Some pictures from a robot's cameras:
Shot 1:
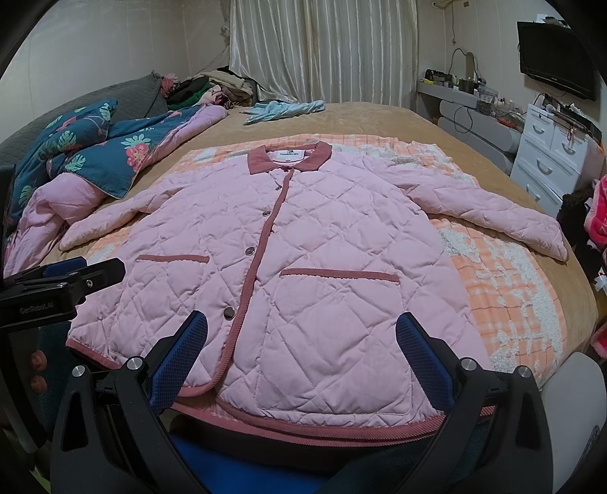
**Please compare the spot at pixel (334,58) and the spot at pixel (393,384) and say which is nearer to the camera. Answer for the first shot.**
the spot at pixel (393,384)

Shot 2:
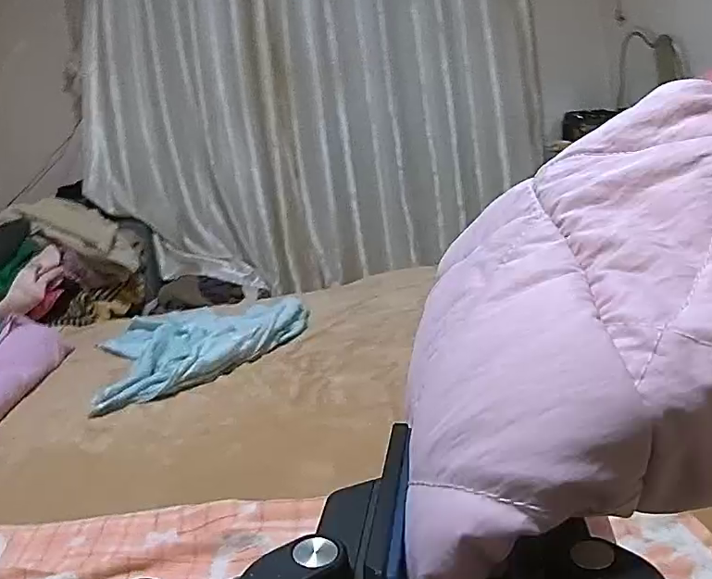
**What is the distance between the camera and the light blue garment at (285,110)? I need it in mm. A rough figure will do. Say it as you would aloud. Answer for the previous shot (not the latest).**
one thousand one hundred twenty-seven millimetres

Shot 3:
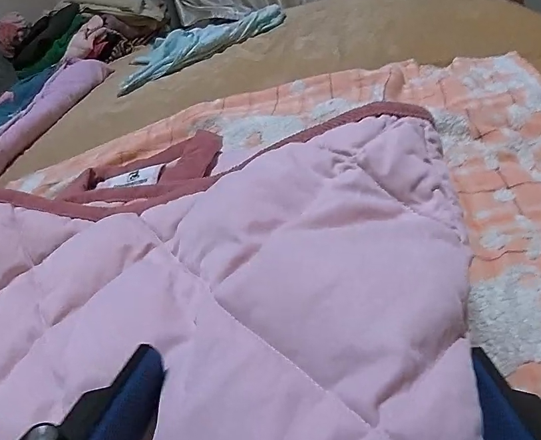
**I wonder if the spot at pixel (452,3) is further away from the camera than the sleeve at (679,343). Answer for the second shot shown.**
yep

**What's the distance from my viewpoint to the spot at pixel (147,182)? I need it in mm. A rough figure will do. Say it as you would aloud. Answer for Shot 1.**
six hundred eighty-eight millimetres

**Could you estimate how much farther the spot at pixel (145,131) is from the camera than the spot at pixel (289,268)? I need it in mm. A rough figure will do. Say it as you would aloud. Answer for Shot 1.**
four hundred ninety-seven millimetres

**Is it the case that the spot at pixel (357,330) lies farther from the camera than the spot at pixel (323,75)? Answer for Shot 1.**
nope

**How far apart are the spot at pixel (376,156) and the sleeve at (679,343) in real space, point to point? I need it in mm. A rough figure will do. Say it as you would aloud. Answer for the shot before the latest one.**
two thousand six hundred forty millimetres

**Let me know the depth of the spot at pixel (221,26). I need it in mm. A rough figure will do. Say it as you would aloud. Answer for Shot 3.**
one thousand one hundred twenty-two millimetres

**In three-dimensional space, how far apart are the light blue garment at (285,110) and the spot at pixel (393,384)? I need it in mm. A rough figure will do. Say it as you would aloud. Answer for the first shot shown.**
one thousand three hundred nineteen millimetres

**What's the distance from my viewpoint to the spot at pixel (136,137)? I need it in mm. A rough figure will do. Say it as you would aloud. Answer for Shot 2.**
two thousand five hundred twenty-nine millimetres

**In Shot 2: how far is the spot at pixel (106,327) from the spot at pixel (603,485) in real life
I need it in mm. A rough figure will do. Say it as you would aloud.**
one thousand seven hundred ninety-six millimetres

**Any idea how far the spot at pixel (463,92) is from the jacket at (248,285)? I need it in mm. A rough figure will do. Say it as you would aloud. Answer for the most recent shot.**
four hundred fourteen millimetres

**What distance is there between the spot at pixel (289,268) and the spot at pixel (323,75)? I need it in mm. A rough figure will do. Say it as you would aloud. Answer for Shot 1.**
two thousand seven hundred ninety-nine millimetres

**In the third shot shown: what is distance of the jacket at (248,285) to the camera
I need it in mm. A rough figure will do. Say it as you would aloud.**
one hundred twenty-seven millimetres

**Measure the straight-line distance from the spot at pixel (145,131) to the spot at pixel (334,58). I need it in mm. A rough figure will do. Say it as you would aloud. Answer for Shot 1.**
two thousand three hundred twenty-seven millimetres

